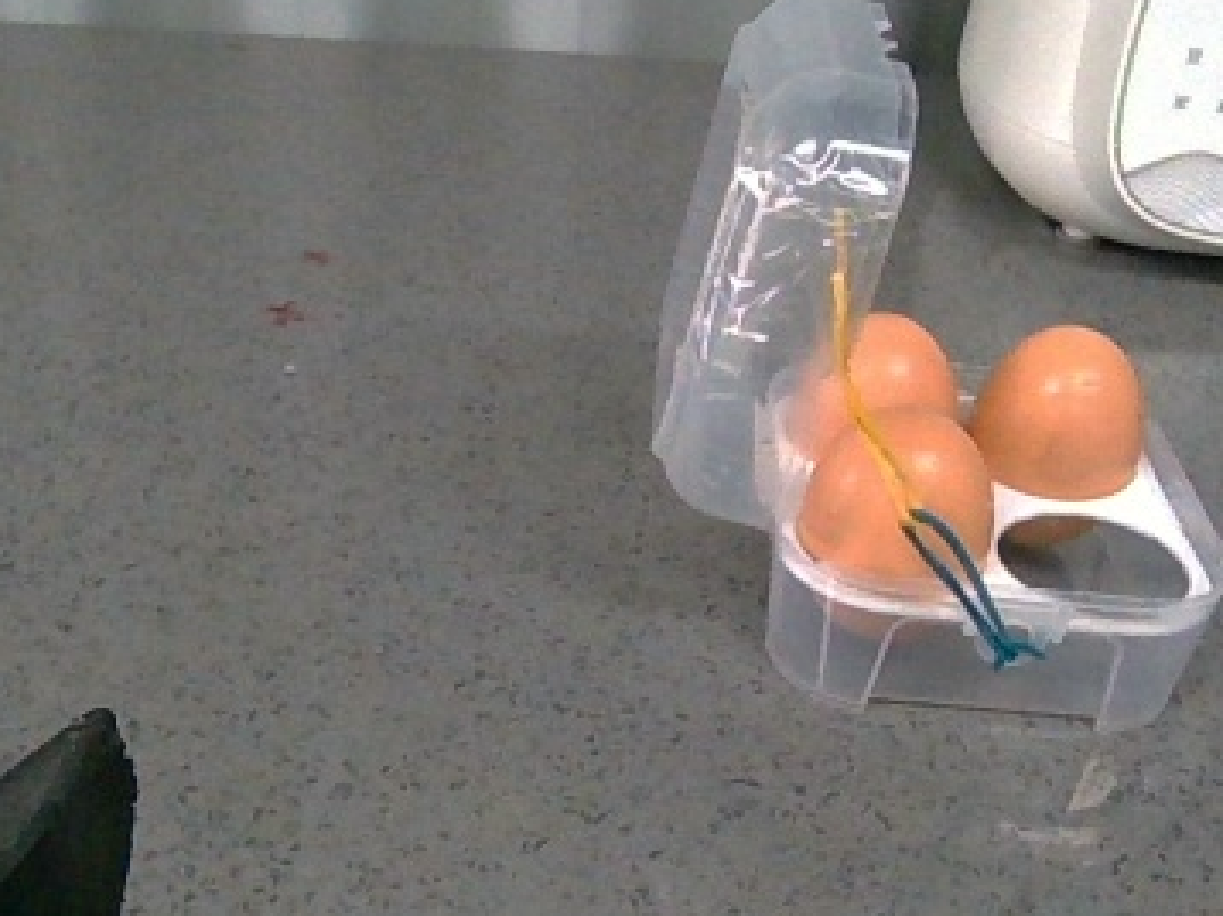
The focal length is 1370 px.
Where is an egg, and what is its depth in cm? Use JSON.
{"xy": [1057, 422], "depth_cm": 32.7}
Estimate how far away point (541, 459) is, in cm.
39.4
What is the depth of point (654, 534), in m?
0.365
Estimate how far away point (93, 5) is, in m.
0.748
